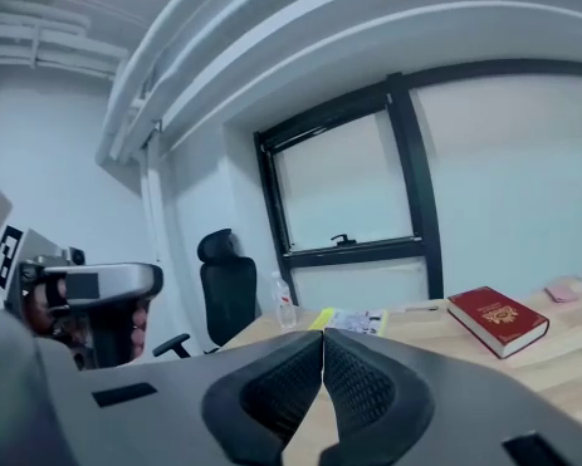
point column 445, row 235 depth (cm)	77.3
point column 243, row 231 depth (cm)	109.8
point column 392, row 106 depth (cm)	78.0
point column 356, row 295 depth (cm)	111.1
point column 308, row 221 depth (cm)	121.9
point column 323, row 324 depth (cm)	64.0
